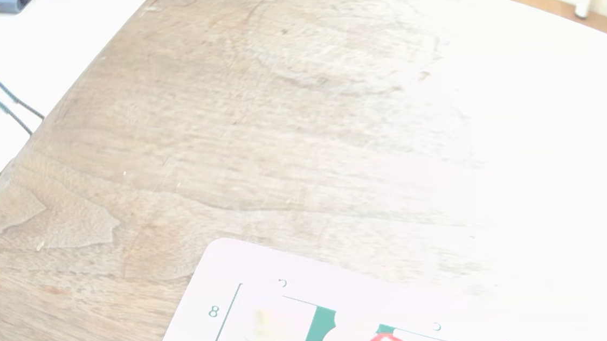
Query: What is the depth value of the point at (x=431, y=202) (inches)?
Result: 13.8 in
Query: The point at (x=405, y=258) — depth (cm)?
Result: 32.5 cm
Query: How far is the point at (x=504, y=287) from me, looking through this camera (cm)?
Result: 31.6 cm
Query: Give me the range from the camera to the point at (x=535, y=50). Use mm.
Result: 452 mm
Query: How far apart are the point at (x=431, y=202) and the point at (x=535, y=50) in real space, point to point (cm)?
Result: 17.8 cm
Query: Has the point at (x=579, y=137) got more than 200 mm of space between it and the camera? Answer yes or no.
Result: Yes
